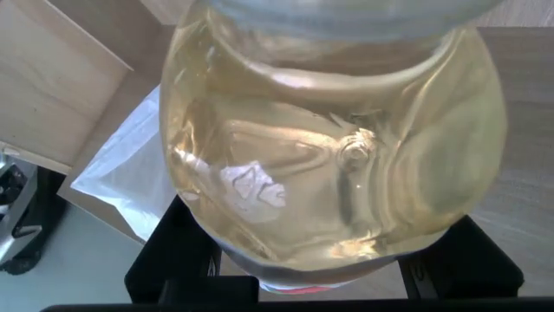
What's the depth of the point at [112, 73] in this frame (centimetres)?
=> ~64.9 centimetres
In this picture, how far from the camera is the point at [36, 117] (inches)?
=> ~22.2 inches
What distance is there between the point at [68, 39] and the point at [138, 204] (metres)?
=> ~0.427 metres
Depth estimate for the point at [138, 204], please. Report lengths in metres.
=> ~0.378 metres
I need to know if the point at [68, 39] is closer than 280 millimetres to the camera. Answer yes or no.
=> No
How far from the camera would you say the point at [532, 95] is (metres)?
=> ~0.356 metres
